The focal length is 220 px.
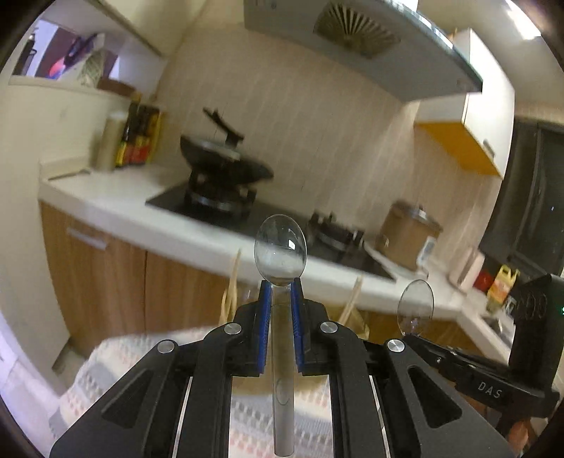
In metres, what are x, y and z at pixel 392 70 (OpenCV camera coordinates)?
(0.484, -0.708, 0.654)

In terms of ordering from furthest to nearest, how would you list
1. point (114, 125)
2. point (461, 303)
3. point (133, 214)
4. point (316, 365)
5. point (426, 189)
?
point (426, 189), point (461, 303), point (114, 125), point (133, 214), point (316, 365)

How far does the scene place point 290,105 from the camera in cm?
82.7

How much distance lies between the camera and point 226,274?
408 mm

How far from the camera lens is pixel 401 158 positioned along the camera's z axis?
0.961 meters

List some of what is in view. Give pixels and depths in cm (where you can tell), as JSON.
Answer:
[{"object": "dark wok", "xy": [226, 159], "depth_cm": 49.8}, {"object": "clear plastic spoon", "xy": [280, 247]}]

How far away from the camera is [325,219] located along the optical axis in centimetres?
77.4

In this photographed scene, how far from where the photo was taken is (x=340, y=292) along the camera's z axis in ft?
1.492

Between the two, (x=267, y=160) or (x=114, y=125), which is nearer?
(x=114, y=125)

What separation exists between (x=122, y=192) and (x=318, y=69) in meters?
0.921

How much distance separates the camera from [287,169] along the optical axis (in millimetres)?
930

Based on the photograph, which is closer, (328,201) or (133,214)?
(133,214)

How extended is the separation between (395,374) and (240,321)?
2.55 inches

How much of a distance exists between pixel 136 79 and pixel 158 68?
0.119m

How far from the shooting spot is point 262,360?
2.71 inches

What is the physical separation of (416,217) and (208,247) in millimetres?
756

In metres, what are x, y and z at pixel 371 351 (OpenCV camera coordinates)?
(0.034, 0.045, 0.069)

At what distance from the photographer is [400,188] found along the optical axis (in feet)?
3.348
